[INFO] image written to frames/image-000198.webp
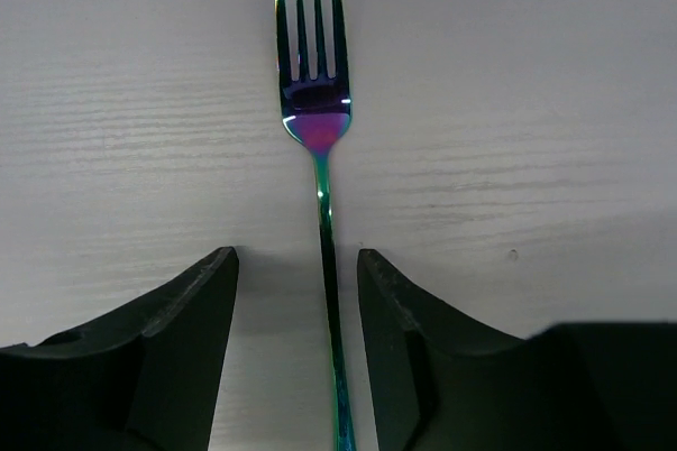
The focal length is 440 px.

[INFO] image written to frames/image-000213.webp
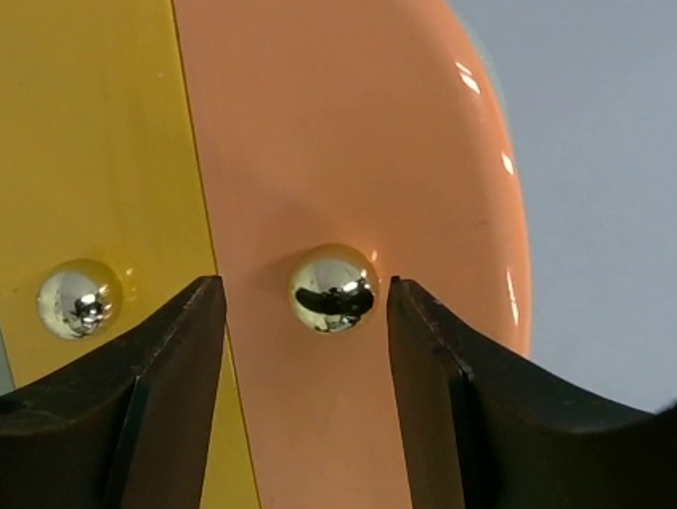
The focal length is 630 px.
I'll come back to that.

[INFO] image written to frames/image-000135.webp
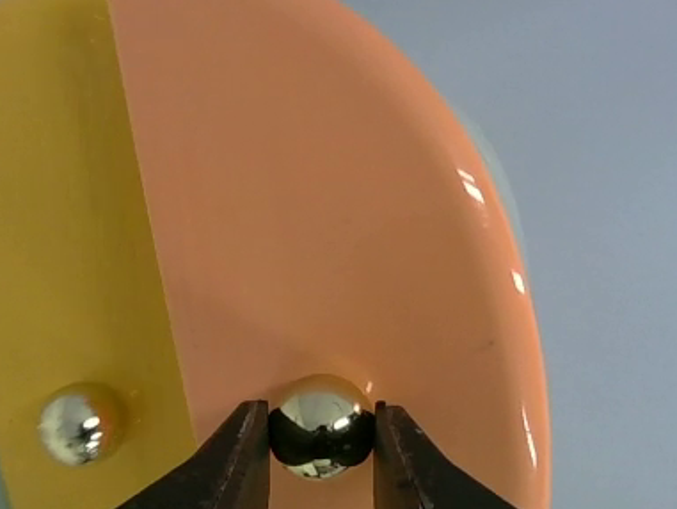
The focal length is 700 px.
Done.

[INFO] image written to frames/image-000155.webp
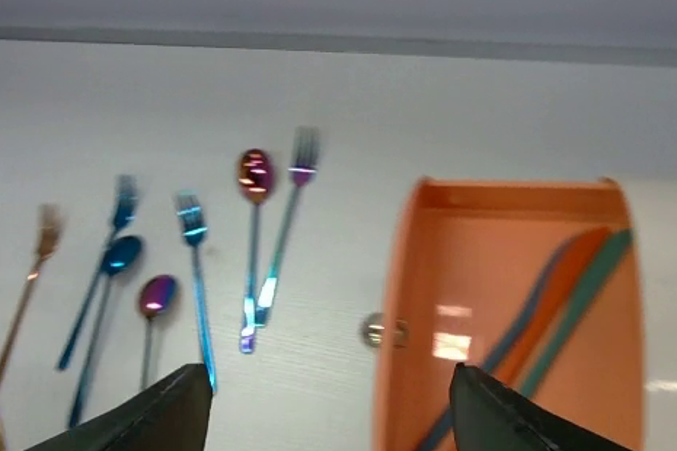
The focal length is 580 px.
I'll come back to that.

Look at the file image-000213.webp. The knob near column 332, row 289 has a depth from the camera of six inches.
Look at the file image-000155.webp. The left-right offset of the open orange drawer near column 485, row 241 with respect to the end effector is four inches to the right.
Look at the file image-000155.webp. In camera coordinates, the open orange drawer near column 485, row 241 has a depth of thirteen inches.
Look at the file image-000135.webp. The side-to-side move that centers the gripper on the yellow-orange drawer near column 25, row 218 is three inches to the left.
